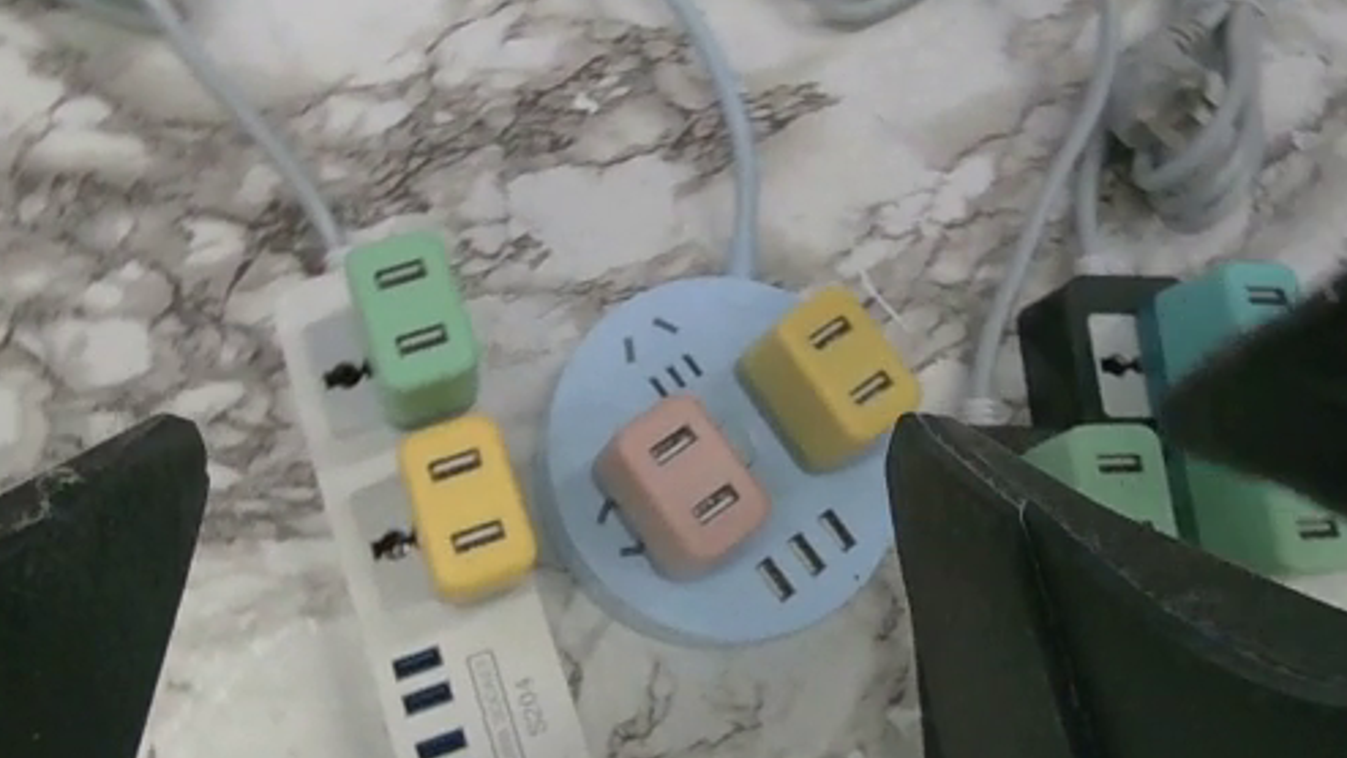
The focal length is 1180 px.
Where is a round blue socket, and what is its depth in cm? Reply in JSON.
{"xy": [666, 347], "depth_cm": 35.2}
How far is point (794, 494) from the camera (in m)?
0.344
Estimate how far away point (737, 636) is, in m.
0.329
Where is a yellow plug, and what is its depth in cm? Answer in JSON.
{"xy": [824, 377], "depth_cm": 31.0}
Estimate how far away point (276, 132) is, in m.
0.386
